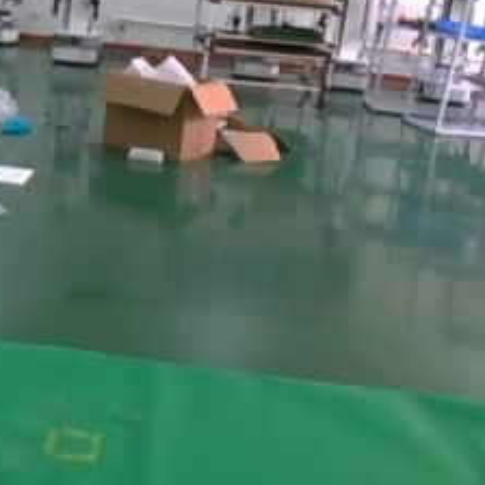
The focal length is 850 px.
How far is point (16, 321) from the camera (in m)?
2.534
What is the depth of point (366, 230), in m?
3.872
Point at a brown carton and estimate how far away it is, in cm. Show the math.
Pixel: (152, 113)
Edge pixels: (104, 112), (216, 123)
Apparent span = sqrt((216 - 104)**2 + (123 - 112)**2) = 113 px
Real span ~ 57.1 cm
Depth = focal length * real span / apparent span = 850 * 57.1 / 113 = 429.5 cm
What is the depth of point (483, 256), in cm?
377.5
